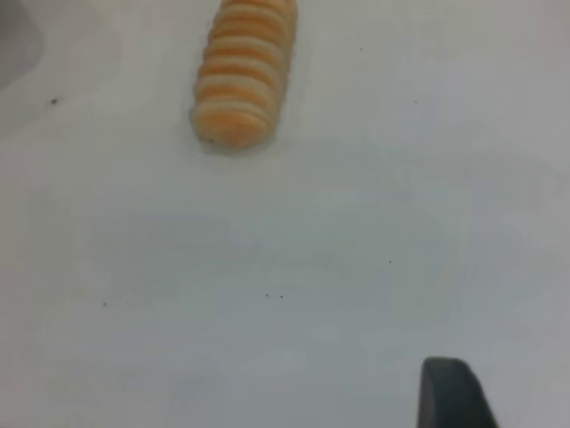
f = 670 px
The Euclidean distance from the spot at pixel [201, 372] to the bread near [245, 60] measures 21.8 cm.
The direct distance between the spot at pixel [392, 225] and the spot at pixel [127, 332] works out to 19.1 cm.
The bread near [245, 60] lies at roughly 48.1 cm from the camera.
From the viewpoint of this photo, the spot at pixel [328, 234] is 46.2 cm away.
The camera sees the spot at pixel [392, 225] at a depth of 46.6 cm.
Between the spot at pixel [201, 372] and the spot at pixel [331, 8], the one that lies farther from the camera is the spot at pixel [331, 8].
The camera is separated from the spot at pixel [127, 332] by 42.7 cm.
